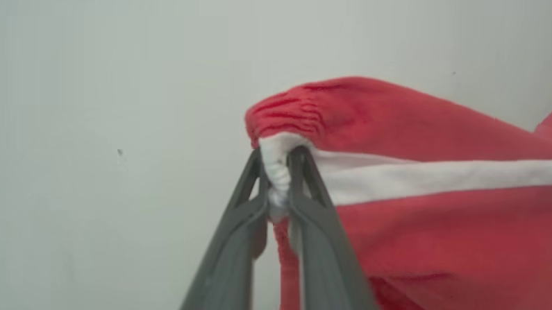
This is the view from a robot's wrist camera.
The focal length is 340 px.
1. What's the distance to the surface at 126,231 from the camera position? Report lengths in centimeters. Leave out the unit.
39.8
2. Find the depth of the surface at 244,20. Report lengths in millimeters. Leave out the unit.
408
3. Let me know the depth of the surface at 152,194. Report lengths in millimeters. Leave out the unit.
403
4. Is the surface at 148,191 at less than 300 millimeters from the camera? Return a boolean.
False
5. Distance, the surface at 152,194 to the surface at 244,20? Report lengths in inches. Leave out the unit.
9.4
